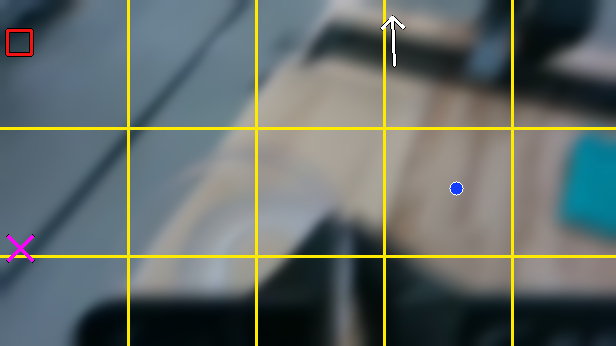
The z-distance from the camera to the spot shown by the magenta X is 137.3 centimeters.
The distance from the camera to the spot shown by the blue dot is 47.8 centimeters.
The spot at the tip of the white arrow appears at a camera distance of 70.6 centimeters.
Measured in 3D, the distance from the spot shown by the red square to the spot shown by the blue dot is 297.9 centimeters.
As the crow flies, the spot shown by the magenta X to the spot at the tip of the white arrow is 175.9 centimeters.
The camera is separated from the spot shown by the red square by 216.5 centimeters.
